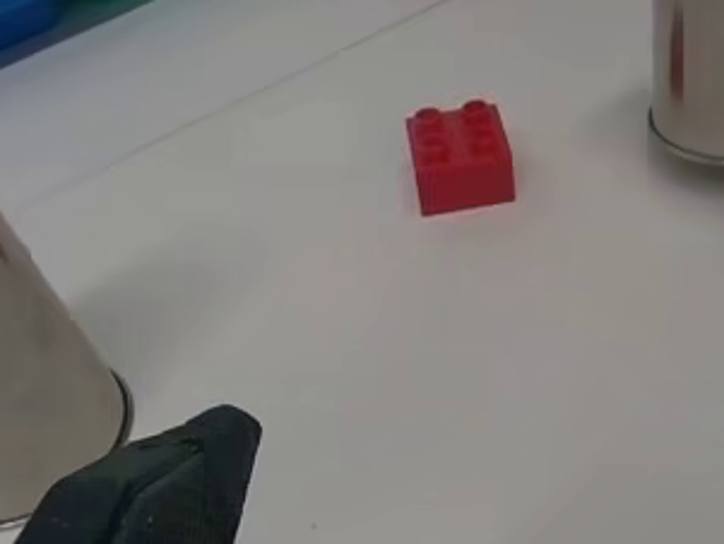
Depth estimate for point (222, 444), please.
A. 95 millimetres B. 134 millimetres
A
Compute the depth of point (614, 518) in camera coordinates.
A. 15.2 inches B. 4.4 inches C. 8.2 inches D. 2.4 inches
C
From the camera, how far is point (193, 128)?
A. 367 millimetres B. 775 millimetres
A
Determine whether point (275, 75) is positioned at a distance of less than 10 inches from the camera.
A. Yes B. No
B
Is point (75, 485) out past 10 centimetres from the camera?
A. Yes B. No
B
